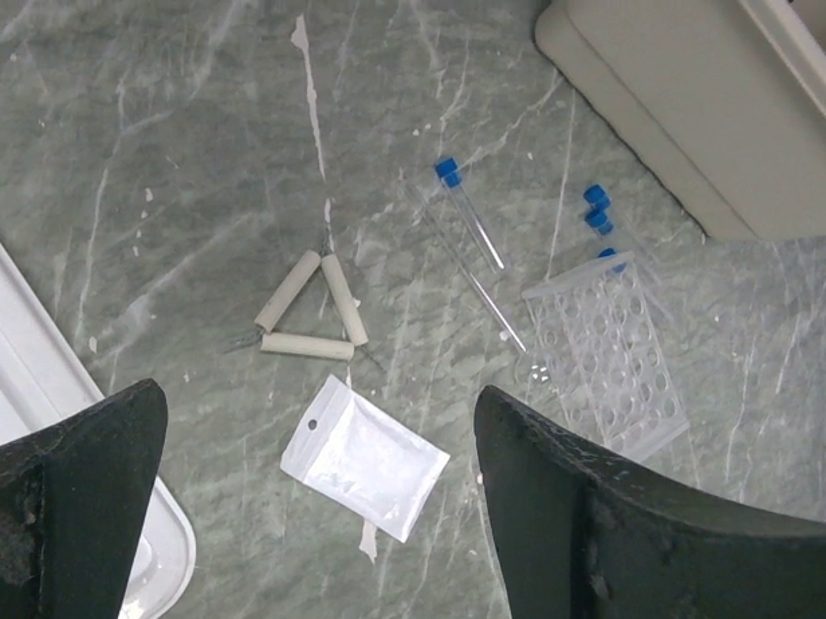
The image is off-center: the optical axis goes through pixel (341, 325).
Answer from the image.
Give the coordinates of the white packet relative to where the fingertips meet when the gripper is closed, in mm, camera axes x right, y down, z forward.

(15, 58, 186)

